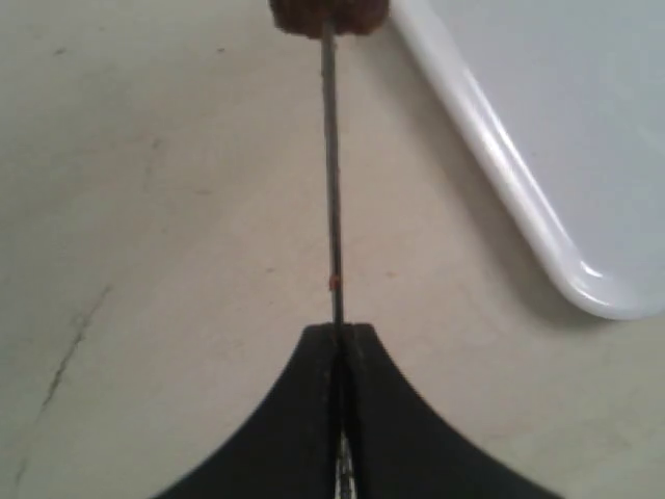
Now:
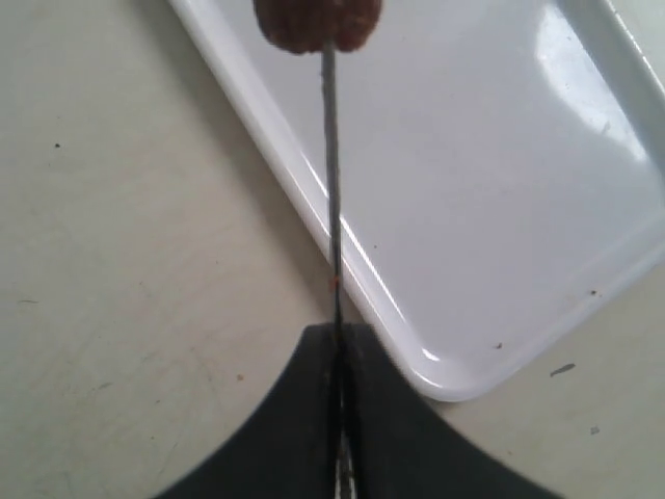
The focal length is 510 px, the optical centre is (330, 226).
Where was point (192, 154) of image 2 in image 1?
[352, 56]
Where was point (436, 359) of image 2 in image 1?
[597, 275]
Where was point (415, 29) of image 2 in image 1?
out of view
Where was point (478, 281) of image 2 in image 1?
[653, 196]
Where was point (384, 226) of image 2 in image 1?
[549, 133]
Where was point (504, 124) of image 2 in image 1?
out of view
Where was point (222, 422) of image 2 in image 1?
[373, 314]
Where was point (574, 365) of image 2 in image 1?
out of view
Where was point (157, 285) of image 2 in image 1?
[316, 184]
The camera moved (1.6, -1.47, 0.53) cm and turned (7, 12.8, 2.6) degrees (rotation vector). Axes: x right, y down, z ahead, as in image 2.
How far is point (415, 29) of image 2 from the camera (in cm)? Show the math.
In image 1: out of view, so can't triangulate
Estimated depth ≈ 25.2 cm
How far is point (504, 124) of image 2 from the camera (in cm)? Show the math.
In image 1: out of view, so can't triangulate
Estimated depth ≈ 25.5 cm
